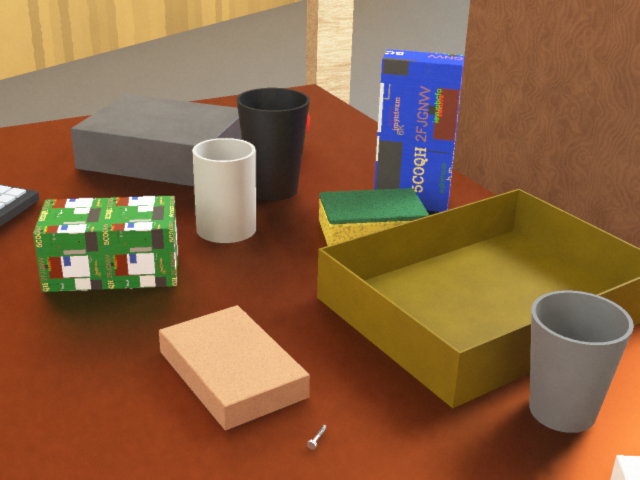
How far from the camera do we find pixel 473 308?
31.28 inches

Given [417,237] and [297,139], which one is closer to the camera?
[417,237]

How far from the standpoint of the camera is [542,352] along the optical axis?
2.049 ft

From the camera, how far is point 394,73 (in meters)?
0.915

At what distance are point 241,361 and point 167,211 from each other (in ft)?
0.681

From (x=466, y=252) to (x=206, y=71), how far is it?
296.3 cm

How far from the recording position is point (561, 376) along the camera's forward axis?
0.621 metres

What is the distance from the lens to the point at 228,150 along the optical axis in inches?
36.16

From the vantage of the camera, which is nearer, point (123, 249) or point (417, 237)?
point (123, 249)

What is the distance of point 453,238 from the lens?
0.885 metres

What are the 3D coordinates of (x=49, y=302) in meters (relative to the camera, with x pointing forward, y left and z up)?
(0.791, 0.252, -0.058)

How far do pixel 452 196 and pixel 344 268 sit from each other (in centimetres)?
30.7

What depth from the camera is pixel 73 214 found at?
2.658 feet

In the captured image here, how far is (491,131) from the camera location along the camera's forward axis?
4.924 feet

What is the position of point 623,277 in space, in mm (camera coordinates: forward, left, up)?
(824, -294, -36)

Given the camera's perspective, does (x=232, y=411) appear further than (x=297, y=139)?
No

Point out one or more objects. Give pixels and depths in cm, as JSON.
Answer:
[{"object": "box", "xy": [233, 366], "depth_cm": 67.2}]

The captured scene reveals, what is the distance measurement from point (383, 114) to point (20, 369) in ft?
1.530
